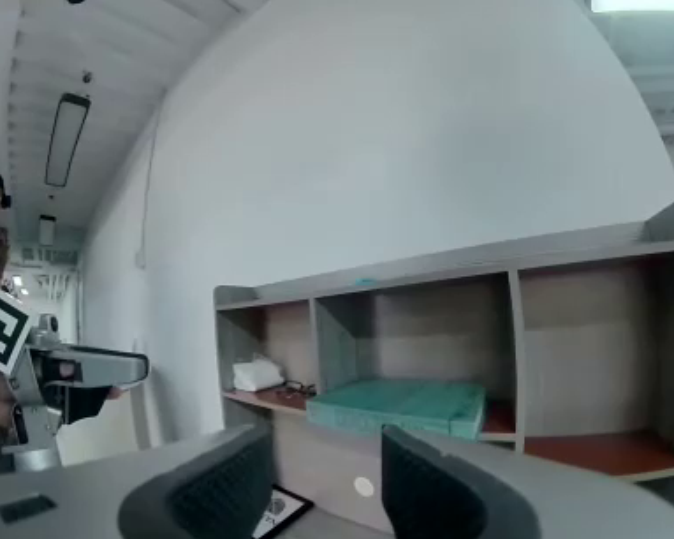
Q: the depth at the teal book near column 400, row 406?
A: roughly 337 mm
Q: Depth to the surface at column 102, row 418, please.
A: roughly 643 mm
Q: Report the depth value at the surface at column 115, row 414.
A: roughly 684 mm
